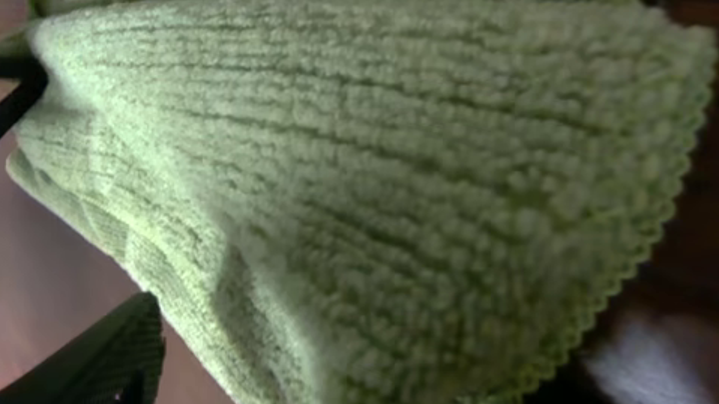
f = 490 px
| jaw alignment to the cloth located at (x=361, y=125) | Right: 0.010 m, then up: 0.046 m. |
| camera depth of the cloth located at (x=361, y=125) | 0.069 m. |
